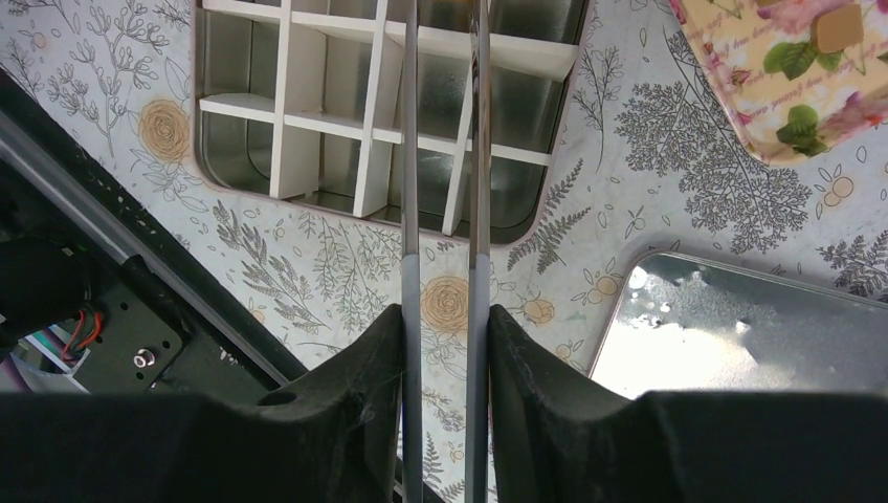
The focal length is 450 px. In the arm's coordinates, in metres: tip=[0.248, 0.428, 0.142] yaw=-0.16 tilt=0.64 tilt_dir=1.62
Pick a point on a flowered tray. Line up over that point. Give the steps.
Flowered tray: pixel (803, 96)
Spot straight below the gripper: (482, 231)
Offset right in the image ~ 0.164 m
Offset up in the image ~ 0.075 m
Image right, in the arm's axes = (cos(yaw), sin(yaw)) = (cos(-0.16), sin(-0.16)) = (0.987, -0.159)
Image up, in the arm's axes = (-sin(yaw), cos(yaw)) = (0.159, 0.987)
Move = offset right * image right + offset up * image up = 0.164 * (0.987, -0.159) + 0.075 * (0.159, 0.987) = (0.174, 0.048) m
New position = tip + move = (0.248, 0.428) + (0.174, 0.048) = (0.422, 0.476) m
Length of the move = sqrt(0.174**2 + 0.048**2) = 0.180 m
Lined up to begin with (within 0.02 m)? 0.180 >= 0.02, so no
